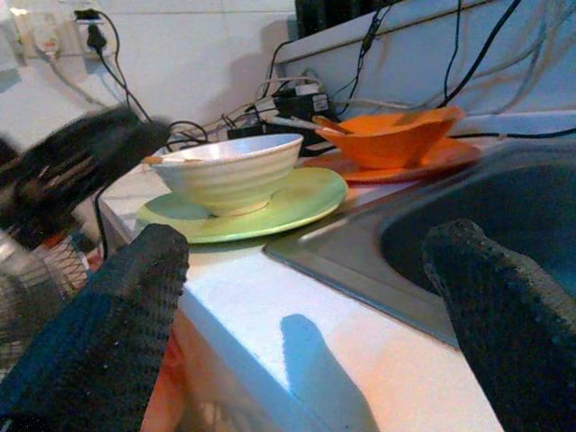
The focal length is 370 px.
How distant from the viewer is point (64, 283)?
504 mm

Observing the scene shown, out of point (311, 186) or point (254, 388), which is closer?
point (254, 388)

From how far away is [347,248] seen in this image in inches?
10.45

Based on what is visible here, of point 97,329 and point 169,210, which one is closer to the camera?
point 97,329

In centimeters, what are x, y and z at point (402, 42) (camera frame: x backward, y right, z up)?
(-63.3, 19.6, 29.3)

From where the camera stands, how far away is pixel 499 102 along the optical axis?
545 mm

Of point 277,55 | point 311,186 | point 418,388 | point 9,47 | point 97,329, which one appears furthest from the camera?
point 277,55

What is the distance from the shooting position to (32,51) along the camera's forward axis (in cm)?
67.4

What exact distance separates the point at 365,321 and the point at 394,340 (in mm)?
19

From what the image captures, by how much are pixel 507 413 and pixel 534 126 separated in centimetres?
55.0

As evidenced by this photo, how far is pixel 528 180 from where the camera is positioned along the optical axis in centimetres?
41.0

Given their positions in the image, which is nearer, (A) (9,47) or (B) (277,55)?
(A) (9,47)

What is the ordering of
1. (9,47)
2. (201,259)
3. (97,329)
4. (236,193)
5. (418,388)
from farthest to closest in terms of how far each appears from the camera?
(9,47)
(236,193)
(201,259)
(418,388)
(97,329)

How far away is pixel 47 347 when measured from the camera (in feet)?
0.183

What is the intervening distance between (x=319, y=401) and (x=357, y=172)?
0.356 metres

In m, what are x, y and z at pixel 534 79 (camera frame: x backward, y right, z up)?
(-0.499, 0.335, 0.180)

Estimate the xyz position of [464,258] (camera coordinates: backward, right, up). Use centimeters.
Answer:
(-8.2, 3.9, -1.1)

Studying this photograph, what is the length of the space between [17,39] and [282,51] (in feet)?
1.819

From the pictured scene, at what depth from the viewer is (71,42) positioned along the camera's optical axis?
2.298ft

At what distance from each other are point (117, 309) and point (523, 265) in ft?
0.247

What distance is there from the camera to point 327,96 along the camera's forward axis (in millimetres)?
809

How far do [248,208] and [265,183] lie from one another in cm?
3.5

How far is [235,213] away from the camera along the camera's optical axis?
0.356 metres
